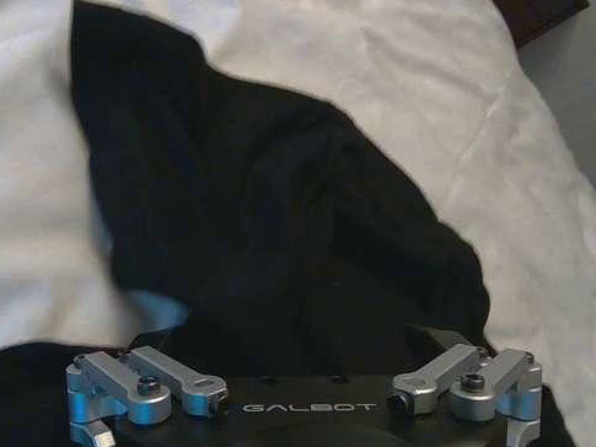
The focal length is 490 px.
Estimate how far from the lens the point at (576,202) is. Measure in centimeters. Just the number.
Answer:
111.8
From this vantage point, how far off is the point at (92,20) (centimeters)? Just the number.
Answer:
21.6
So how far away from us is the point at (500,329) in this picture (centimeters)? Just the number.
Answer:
45.8
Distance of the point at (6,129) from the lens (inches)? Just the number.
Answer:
7.3
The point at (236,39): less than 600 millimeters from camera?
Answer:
Yes.
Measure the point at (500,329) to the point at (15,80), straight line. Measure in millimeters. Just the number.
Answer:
433
